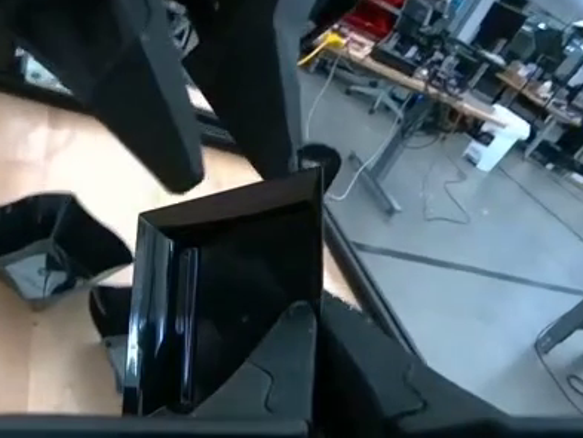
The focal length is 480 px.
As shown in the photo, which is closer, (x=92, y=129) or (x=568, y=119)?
(x=92, y=129)

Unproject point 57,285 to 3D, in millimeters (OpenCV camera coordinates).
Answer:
(-156, 45, 308)

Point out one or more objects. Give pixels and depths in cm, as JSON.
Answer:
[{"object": "square black mini plate", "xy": [230, 287], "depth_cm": 13.0}]

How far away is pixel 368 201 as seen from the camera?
2941 mm

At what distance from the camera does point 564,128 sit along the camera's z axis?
496.0 centimetres

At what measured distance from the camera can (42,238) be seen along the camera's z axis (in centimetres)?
33.7

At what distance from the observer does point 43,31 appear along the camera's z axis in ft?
0.408

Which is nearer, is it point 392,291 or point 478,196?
point 392,291

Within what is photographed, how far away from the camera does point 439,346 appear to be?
80.86 inches

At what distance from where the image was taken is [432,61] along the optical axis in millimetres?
2879

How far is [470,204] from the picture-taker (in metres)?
3.816

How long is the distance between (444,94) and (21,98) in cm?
237.2

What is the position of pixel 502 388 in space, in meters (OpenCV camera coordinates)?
(0.879, 0.711, 2.028)

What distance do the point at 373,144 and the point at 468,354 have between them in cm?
210.6

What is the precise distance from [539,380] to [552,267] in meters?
1.531

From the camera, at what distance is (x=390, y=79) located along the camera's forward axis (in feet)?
7.950

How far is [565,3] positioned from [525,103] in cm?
92.9

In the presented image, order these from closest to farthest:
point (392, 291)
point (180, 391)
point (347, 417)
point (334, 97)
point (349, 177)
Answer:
point (347, 417) → point (180, 391) → point (392, 291) → point (349, 177) → point (334, 97)
